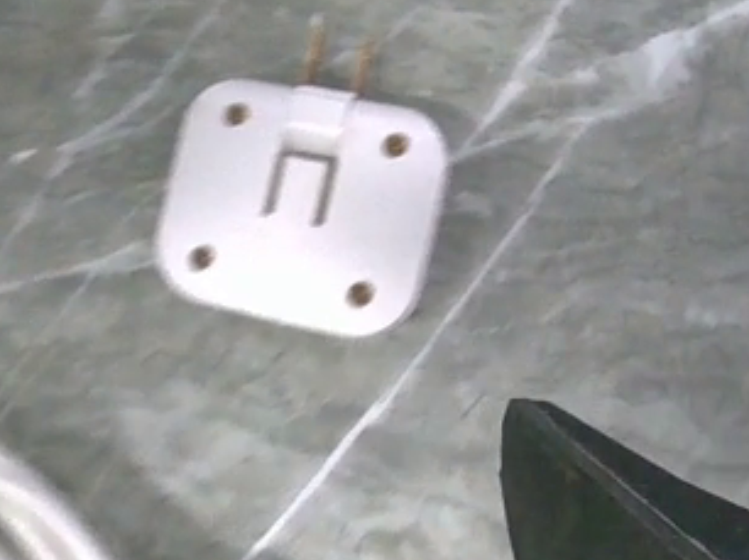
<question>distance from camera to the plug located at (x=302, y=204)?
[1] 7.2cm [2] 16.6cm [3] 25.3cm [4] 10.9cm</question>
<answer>3</answer>
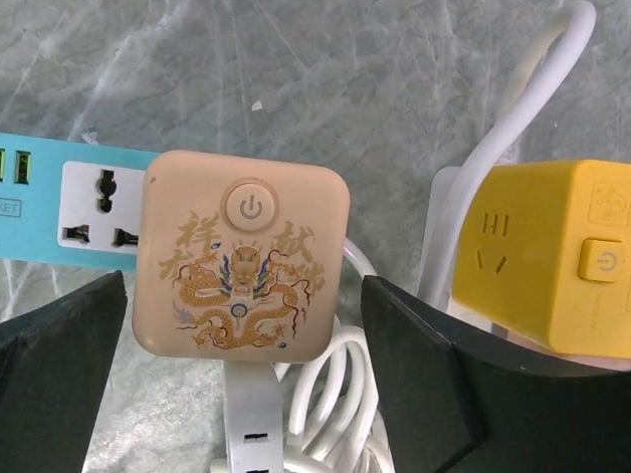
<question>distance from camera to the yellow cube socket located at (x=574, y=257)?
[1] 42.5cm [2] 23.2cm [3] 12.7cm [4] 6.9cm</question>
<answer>3</answer>
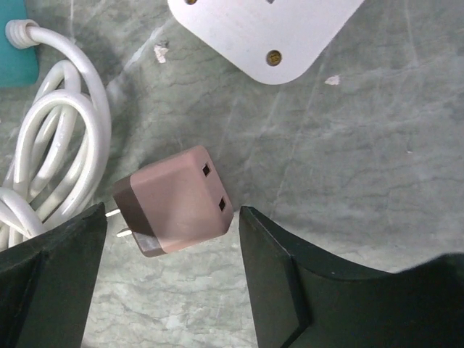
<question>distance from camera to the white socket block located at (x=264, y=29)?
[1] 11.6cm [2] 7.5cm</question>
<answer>1</answer>
